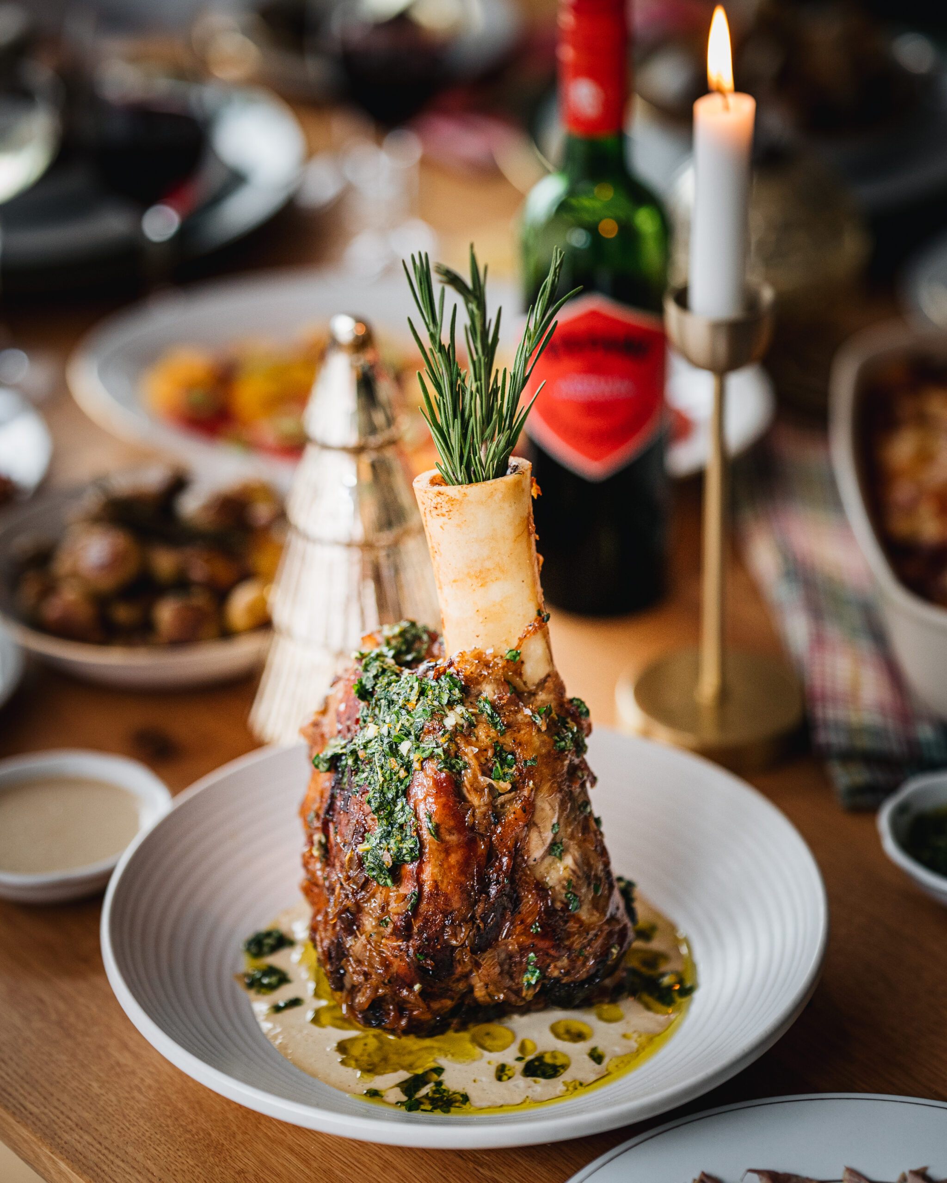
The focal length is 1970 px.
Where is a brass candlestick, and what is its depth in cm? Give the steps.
Position in the image: (715, 674)
Opposite edges: (715, 756), (747, 291)
Size in pixels = sqrt((747 - 715)**2 + (756 - 291)**2) = 466 px
Real size ~ 20.6 cm
Depth = focal length * real size / size in pixels = 1970 * 20.6 / 466 = 87.1 cm
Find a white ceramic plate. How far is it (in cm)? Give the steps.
Position in the image: (647, 843)
Opposite edges: (102, 949), (824, 925)
Size in pixels = sqrt((824 - 102)**2 + (949 - 925)**2) = 722 px
Real size ~ 26.6 cm
Depth = focal length * real size / size in pixels = 1970 * 26.6 / 722 = 72.6 cm
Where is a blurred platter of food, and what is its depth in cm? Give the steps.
Position in the image: (270, 360)
Opposite edges: (71, 360), (772, 398)
Size in pixels = sqrt((772 - 71)**2 + (398 - 360)**2) = 702 px
Real size ~ 42.1 cm
Depth = focal length * real size / size in pixels = 1970 * 42.1 / 702 = 118.1 cm
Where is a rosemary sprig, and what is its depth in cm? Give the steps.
Position in the image: (477, 389)
Opposite edges: (472, 247), (472, 484)
Size in pixels = 484 - 247 = 237 px
Real size ~ 7.7 cm
Depth = focal length * real size / size in pixels = 1970 * 7.7 / 237 = 64.0 cm
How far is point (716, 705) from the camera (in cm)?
88.2
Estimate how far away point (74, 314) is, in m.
1.35
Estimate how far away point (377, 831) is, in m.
0.67
